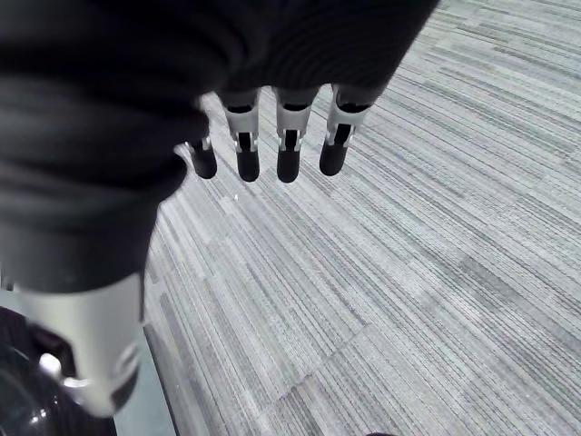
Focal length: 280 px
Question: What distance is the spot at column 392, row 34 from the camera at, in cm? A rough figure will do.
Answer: 7cm.

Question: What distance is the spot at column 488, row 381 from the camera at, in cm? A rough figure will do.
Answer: 41cm.

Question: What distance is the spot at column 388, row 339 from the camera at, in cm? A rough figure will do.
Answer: 48cm.

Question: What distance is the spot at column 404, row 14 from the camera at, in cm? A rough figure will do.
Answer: 7cm.

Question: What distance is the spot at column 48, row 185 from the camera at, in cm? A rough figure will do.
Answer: 6cm.

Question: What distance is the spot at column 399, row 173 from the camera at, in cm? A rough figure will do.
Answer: 60cm.

